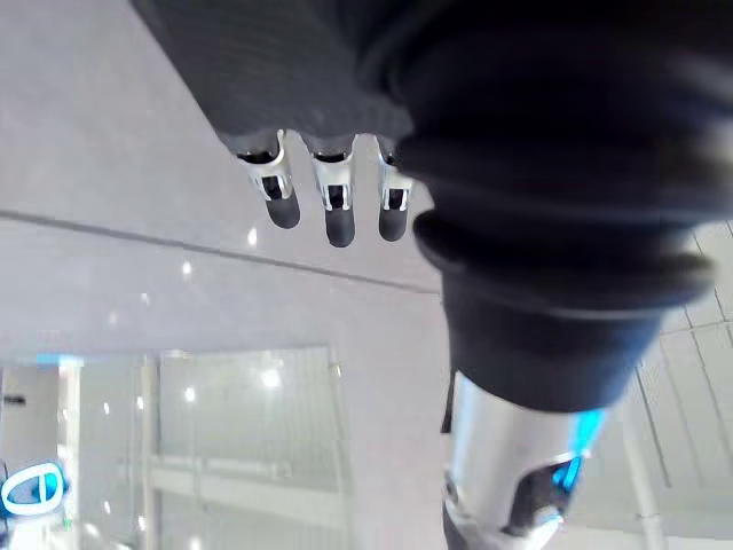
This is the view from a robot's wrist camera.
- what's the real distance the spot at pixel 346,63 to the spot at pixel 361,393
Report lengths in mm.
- About 872 millimetres.
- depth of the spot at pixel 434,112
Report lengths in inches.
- About 2.5 inches.
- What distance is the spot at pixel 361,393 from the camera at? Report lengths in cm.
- About 88.4 centimetres.
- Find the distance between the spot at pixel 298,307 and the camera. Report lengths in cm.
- About 80.4 centimetres.
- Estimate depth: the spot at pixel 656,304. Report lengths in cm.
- About 6.2 centimetres.
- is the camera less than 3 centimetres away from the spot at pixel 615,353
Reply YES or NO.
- NO.
